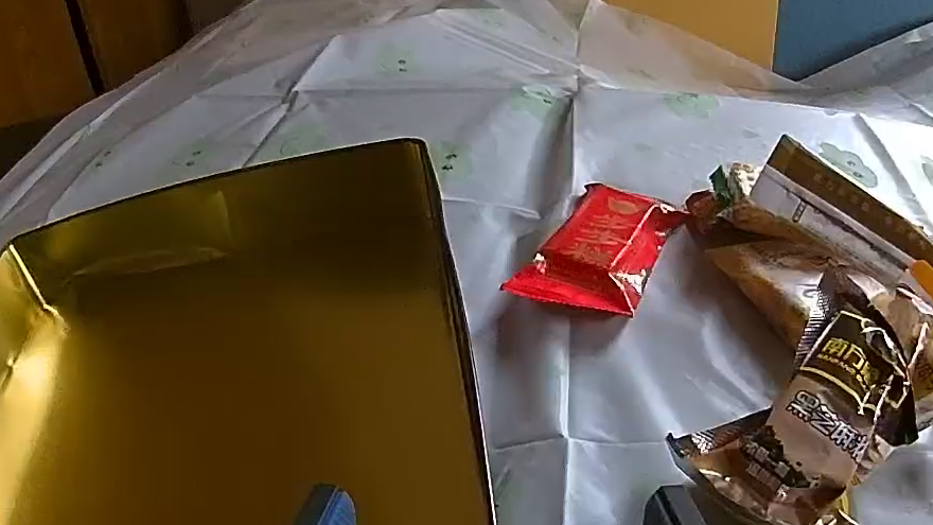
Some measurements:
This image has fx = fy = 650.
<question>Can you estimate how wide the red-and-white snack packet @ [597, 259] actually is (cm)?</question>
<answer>Looks like 5.2 cm.</answer>
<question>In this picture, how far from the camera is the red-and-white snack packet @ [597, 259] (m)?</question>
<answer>Looks like 0.313 m.</answer>
